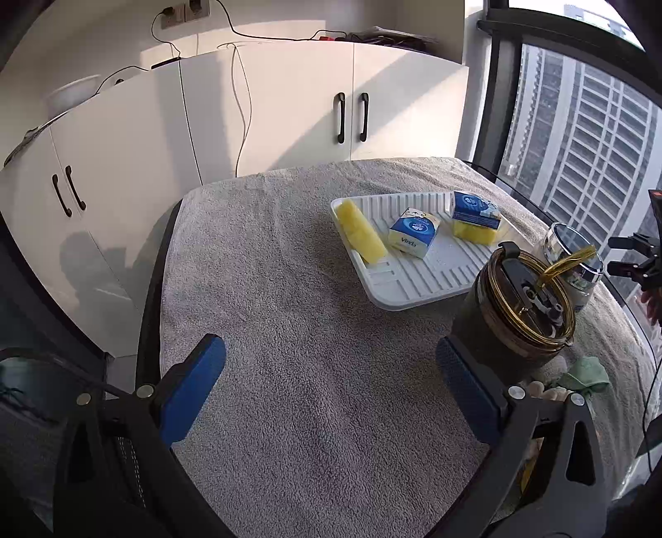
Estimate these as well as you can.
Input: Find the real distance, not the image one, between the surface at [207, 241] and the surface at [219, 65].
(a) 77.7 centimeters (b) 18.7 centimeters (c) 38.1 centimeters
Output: c
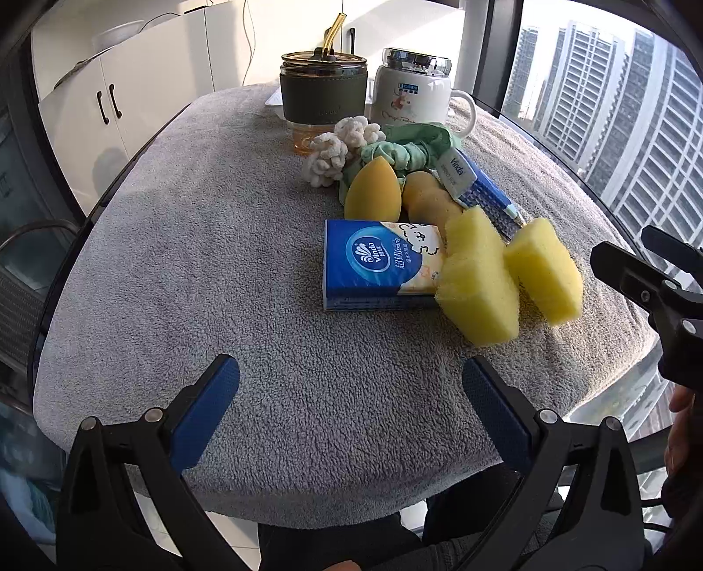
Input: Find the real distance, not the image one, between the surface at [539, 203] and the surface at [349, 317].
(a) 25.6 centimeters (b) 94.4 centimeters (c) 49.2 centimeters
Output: a
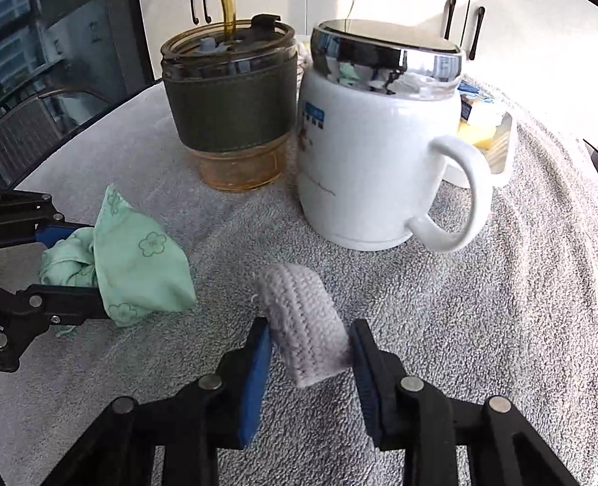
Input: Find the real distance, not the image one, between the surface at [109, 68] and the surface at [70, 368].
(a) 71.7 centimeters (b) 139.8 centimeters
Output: b
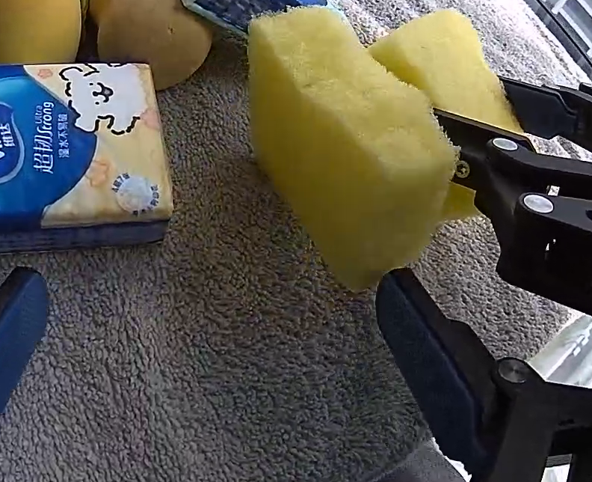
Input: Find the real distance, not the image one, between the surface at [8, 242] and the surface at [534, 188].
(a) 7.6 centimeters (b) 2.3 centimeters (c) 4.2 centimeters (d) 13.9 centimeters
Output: d
